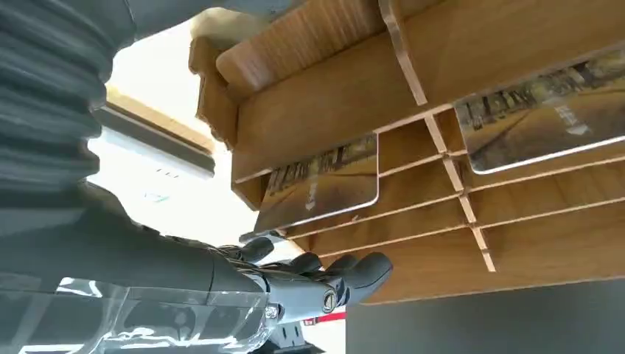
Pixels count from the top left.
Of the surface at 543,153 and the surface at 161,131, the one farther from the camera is the surface at 161,131.
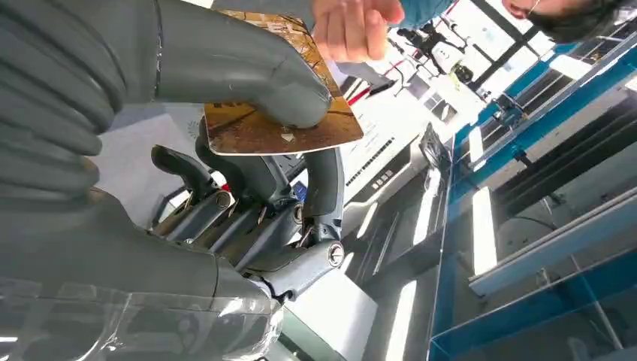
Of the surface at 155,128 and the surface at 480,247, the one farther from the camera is the surface at 480,247.
